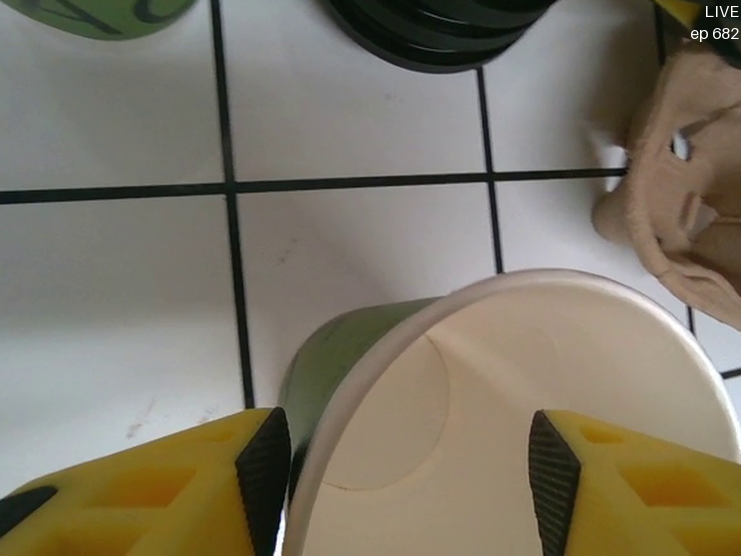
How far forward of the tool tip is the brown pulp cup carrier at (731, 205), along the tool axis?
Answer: 151 millimeters.
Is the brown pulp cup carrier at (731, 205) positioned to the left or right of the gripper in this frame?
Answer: Right.
